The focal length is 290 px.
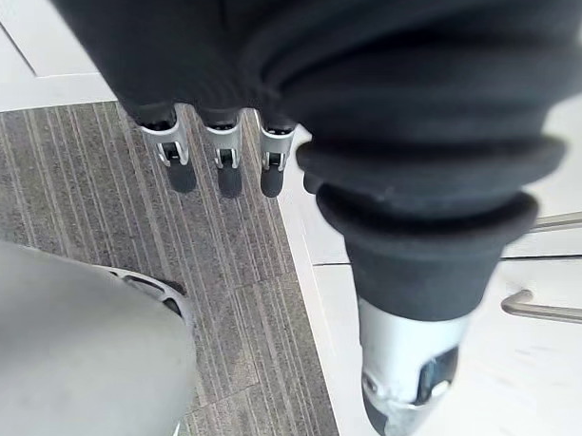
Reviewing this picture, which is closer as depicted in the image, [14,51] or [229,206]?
[14,51]

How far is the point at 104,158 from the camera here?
0.57 metres

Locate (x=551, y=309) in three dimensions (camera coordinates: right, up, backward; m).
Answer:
(0.152, -0.053, -0.160)

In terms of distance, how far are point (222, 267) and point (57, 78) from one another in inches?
16.57

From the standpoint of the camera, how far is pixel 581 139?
168 millimetres

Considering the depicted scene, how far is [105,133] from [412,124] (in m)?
0.66

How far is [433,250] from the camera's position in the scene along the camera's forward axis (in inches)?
2.40

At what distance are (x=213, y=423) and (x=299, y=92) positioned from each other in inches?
27.43

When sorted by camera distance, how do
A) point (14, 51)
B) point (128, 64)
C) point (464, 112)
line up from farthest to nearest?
point (14, 51) → point (128, 64) → point (464, 112)

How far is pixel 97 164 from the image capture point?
56.4 centimetres

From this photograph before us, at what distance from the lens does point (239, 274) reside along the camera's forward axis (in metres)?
0.62

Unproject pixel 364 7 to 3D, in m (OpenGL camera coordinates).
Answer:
(0.013, 0.037, -0.051)

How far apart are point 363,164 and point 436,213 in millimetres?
19

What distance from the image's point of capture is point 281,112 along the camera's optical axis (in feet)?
0.25

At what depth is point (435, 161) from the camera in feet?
0.19

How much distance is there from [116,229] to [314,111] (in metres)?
0.60

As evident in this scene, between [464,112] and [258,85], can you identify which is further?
[258,85]

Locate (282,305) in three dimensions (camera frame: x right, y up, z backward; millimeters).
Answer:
(-18, -197, -641)

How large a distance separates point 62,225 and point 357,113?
64.1cm

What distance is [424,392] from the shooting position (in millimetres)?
88

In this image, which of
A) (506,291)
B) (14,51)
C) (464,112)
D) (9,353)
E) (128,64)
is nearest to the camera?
(464,112)

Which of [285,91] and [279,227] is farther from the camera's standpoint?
[279,227]

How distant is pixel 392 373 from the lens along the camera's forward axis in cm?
8.3
